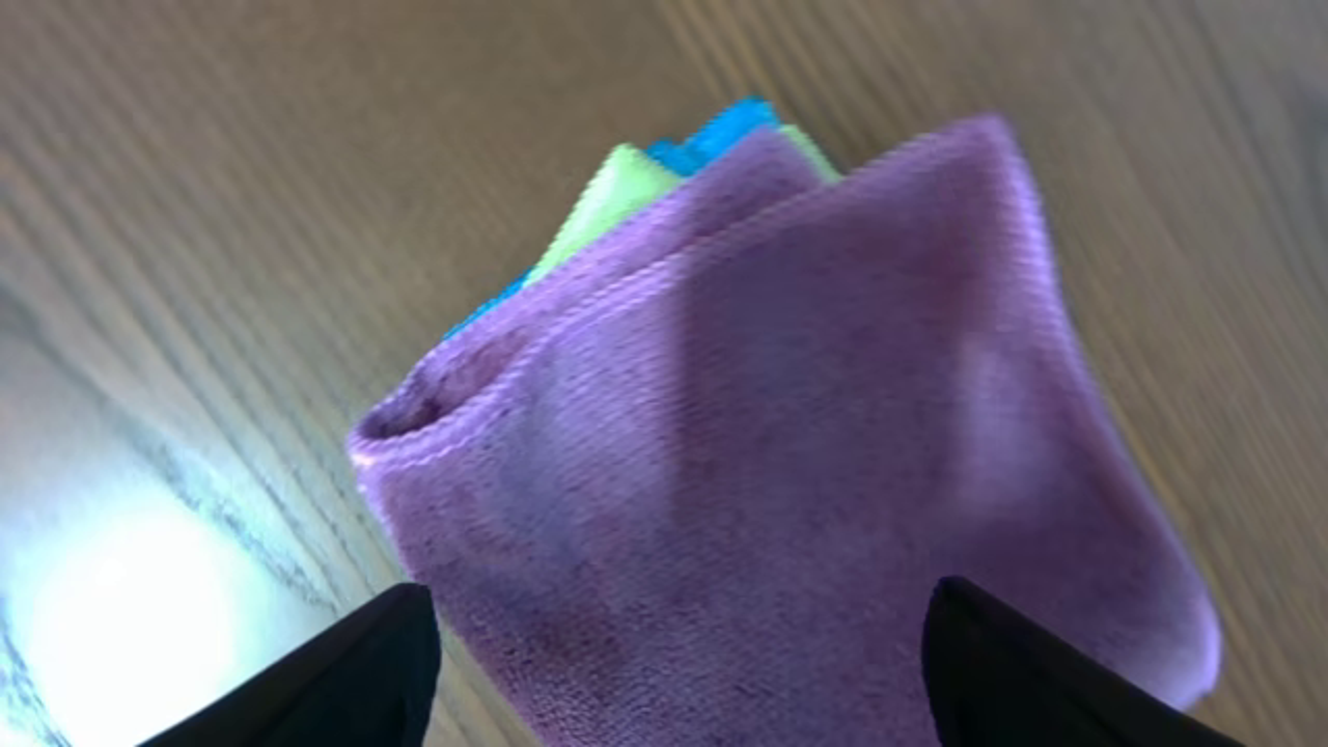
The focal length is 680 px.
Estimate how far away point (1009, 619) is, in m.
0.077
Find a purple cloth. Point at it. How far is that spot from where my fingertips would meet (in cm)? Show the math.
Where the fingertips would meet: pixel (662, 613), depth ≈ 9.5 cm
Purple cloth: pixel (762, 426), depth ≈ 12.7 cm
Ahead = object depth − fingertip depth = 12.7 − 9.5 = 3.2 cm
Right of the fingertips ≈ 1.9 cm
Down from the fingertips ≈ -2.4 cm
Distance = √(ahead² + right² + down²) = √(3.2² + 1.9² + (-2.4)²) = 4.4 cm
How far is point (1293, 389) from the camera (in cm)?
29.3
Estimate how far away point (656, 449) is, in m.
0.126
